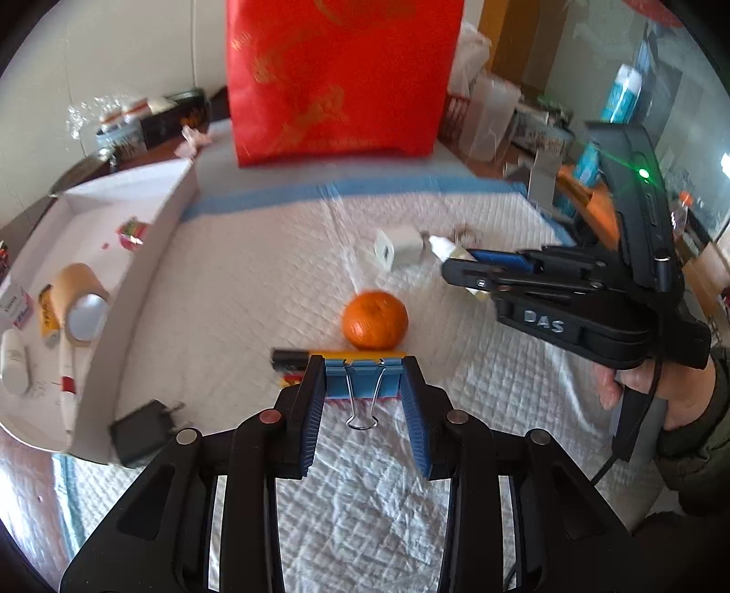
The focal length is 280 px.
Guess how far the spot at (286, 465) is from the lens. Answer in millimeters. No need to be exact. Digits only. 63
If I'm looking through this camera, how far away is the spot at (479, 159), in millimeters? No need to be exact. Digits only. 392
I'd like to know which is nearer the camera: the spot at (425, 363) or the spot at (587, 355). spot at (587, 355)
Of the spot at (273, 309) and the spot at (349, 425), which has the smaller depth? spot at (349, 425)
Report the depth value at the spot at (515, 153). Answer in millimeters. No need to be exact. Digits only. 472
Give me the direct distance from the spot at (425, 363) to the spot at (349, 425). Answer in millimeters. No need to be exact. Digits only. 64
